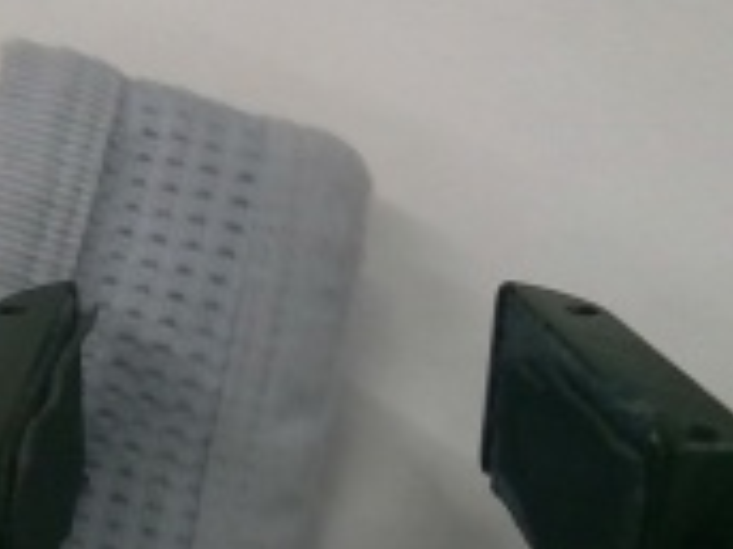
**Which object has the greater depth, the folded hem @ x=223, y=312 or point x=227, y=87?**
point x=227, y=87

**Say which is more distant from the camera: point x=296, y=423 or point x=479, y=483.**
point x=479, y=483

**The folded hem @ x=223, y=312 to point x=654, y=300, how far?**
0.068 metres

**Okay, point x=662, y=10 versus point x=654, y=300: which one's closer to the camera?**
point x=654, y=300

**Please compute the straight-line distance between point x=236, y=155 and point x=296, y=423.**
0.031 metres

**Point x=240, y=227 and point x=227, y=87: distance?**
0.051 metres

**distance from camera to point x=240, y=227?**
0.101 metres

